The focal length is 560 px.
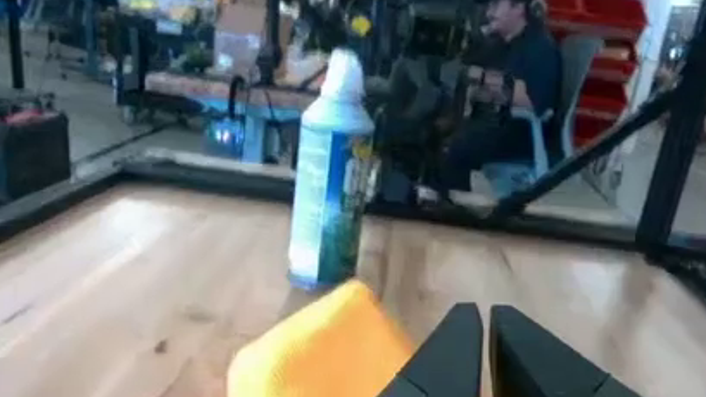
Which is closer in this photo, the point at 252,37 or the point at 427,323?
the point at 427,323

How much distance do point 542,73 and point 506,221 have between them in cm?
196.2

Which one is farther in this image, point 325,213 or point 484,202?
point 484,202

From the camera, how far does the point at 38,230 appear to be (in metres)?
0.614

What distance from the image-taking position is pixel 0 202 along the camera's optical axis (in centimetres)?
284.2

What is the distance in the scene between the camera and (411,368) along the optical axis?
7.5cm

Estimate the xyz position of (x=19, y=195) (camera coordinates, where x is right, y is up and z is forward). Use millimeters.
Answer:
(-1560, 5, 2882)

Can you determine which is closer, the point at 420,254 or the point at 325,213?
the point at 325,213

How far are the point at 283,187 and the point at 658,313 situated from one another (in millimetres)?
498

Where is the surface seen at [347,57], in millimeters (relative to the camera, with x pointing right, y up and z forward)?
(-3, 127, 519)

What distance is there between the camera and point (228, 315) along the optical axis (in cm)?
48.0

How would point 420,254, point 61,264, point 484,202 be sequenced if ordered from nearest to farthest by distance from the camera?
1. point 61,264
2. point 420,254
3. point 484,202

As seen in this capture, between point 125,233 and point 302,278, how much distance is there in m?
0.213

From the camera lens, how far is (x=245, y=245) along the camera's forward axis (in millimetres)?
629

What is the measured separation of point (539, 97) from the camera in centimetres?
250.3

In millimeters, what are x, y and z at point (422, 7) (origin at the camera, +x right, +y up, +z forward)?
(73, 197, 586)

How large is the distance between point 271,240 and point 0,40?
516.9 cm

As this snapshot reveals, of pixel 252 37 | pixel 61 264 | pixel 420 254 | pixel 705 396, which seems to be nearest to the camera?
pixel 705 396

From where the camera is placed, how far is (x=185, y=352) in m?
0.421

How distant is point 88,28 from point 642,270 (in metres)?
5.152

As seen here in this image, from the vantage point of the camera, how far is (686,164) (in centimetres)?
69.6

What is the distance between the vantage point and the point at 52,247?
0.576 m

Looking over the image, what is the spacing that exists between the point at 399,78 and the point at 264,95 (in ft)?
6.168
